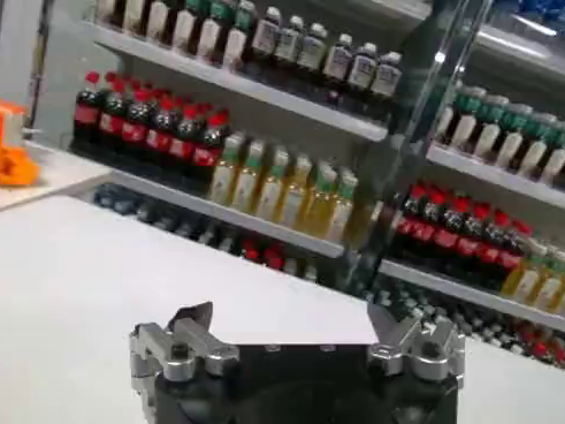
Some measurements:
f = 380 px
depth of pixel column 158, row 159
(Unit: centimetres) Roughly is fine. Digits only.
110
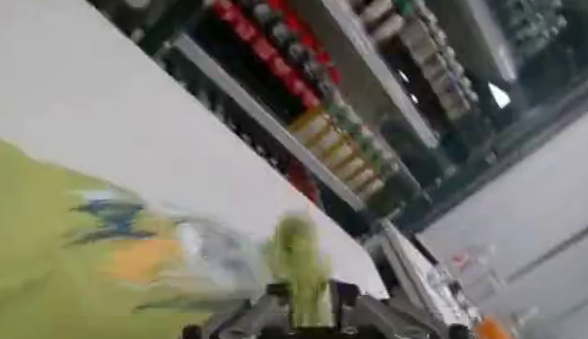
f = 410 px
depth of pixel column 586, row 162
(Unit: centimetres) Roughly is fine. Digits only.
265
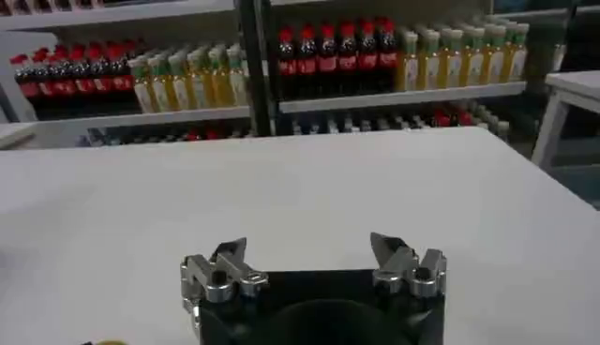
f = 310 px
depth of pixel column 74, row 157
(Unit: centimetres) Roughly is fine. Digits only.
66
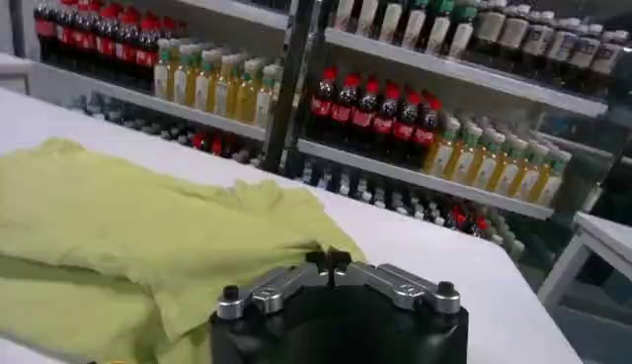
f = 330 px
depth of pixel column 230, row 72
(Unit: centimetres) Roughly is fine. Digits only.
109
